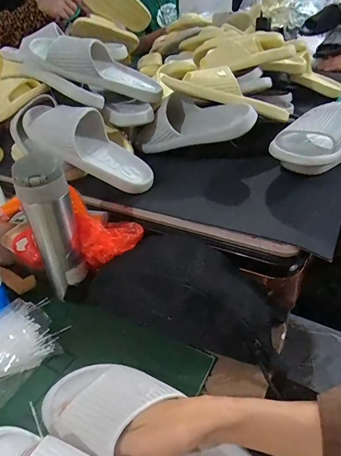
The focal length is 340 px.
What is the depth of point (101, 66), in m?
0.618
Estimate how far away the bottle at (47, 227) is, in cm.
48.5
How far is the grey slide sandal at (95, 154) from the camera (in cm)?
59.6
